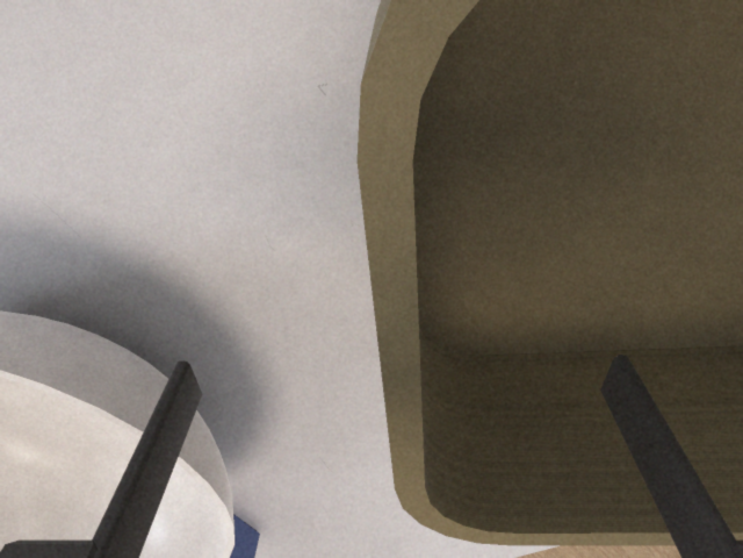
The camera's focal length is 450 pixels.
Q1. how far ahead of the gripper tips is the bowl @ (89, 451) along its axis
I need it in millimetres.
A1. roughly 65 millimetres

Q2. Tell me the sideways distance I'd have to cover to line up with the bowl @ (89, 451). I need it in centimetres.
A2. 15.5 centimetres left

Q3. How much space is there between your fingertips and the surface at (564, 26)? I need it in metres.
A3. roughly 0.097 metres

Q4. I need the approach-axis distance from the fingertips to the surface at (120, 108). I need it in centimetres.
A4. roughly 7.0 centimetres

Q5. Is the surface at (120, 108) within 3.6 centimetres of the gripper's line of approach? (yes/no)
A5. no

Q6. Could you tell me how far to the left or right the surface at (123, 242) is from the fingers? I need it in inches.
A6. 3.8 inches left

